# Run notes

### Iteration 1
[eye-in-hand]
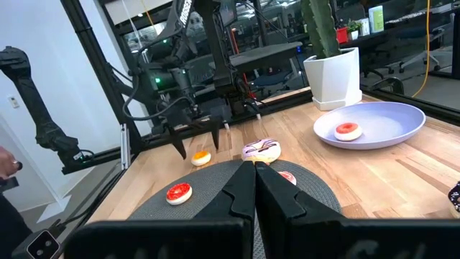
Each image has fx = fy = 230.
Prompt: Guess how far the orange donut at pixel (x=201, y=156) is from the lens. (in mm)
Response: 567 millimeters

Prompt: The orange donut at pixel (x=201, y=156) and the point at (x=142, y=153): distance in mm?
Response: 303 millimeters

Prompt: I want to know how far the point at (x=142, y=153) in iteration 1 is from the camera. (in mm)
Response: 771 millimeters

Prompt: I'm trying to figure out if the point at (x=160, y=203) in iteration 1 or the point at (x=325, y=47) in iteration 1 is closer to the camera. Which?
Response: the point at (x=160, y=203) in iteration 1


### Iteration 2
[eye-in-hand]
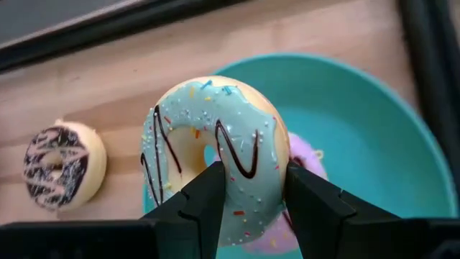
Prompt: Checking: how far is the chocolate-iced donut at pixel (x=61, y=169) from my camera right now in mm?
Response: 213 millimeters

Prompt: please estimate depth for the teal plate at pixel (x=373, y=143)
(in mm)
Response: 156 millimeters

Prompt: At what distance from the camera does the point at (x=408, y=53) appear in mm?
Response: 161 millimeters


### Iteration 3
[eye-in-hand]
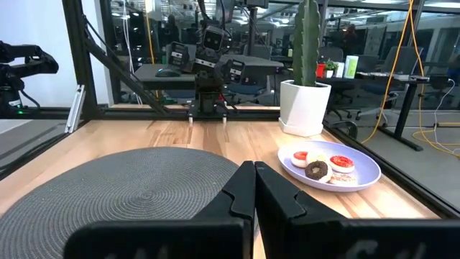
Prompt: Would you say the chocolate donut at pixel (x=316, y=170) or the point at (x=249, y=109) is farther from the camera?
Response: the point at (x=249, y=109)

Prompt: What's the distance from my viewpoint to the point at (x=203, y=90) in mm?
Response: 730 millimeters

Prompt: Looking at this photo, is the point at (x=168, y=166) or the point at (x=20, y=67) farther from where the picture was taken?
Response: the point at (x=20, y=67)

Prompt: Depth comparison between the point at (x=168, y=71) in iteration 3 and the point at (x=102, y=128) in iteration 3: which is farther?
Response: the point at (x=168, y=71) in iteration 3

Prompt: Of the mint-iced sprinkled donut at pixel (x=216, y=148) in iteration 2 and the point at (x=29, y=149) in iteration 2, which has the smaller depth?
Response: the mint-iced sprinkled donut at pixel (x=216, y=148) in iteration 2

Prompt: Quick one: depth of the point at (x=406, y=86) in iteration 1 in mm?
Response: 2871 millimeters

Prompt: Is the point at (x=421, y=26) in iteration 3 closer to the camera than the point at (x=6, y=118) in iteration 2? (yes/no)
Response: no

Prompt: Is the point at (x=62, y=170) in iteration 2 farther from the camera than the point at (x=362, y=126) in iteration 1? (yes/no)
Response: no

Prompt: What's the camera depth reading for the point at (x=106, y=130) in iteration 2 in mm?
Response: 233 millimeters

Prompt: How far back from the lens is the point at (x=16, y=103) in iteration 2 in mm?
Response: 282 millimeters

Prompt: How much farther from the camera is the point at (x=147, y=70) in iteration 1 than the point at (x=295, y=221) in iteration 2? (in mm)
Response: 369 millimeters

